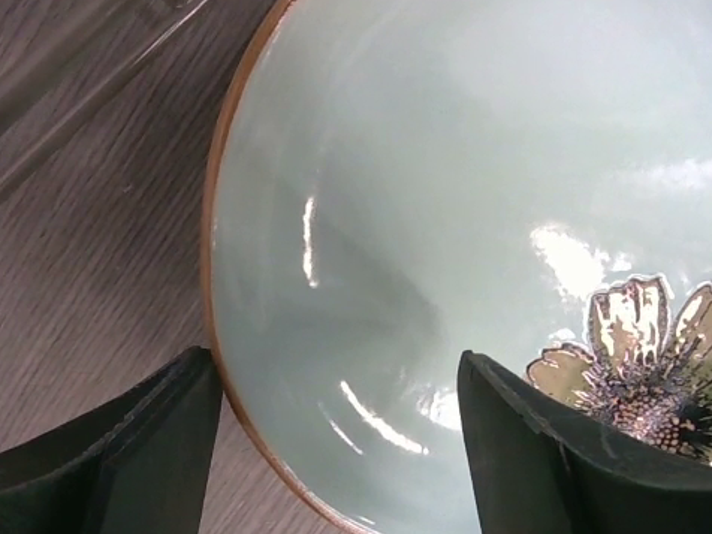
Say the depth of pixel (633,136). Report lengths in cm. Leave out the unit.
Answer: 17.7
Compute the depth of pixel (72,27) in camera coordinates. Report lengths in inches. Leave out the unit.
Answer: 5.9
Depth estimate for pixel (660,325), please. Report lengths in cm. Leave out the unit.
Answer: 19.2
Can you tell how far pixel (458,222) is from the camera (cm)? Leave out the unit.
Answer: 17.2
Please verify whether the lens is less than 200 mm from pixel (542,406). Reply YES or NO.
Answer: YES
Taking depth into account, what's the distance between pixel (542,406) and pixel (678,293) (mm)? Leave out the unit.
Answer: 117
